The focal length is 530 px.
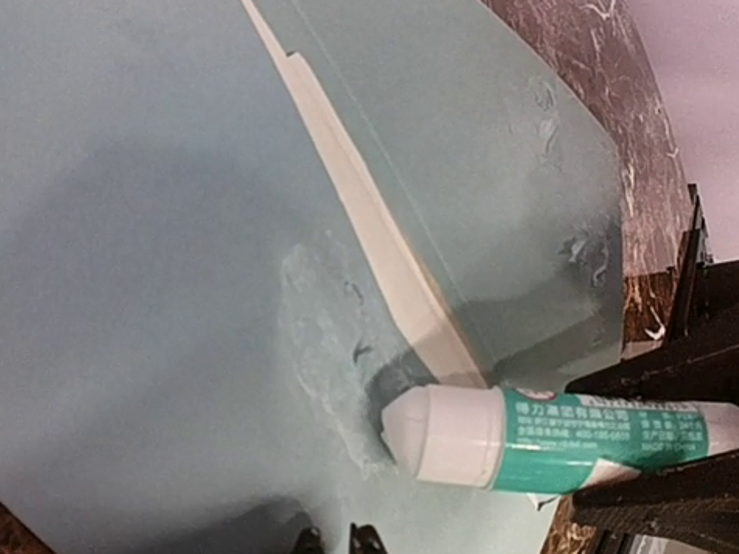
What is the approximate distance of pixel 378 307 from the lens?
0.386 ft

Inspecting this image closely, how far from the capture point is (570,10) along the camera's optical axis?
0.283m

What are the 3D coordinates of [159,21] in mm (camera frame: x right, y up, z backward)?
(-38, 48, -86)

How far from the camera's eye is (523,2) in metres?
0.223

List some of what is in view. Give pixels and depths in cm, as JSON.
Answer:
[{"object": "stick", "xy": [542, 438], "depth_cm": 10.0}]

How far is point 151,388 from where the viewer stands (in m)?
0.078

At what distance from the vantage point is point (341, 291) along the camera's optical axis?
0.361 feet

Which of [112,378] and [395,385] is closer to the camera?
[112,378]

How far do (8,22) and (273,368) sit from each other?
0.077m

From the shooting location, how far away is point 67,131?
0.072m

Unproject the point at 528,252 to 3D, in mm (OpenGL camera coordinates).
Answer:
(53, 8, -174)

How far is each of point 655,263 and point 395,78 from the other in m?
0.273

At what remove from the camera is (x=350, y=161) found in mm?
117

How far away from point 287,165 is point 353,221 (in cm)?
2.0

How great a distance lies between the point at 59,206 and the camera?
0.231ft

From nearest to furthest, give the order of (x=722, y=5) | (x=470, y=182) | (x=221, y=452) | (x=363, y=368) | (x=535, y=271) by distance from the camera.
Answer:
1. (x=221, y=452)
2. (x=363, y=368)
3. (x=470, y=182)
4. (x=535, y=271)
5. (x=722, y=5)

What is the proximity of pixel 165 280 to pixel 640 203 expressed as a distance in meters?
0.321

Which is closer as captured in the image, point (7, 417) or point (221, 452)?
point (7, 417)
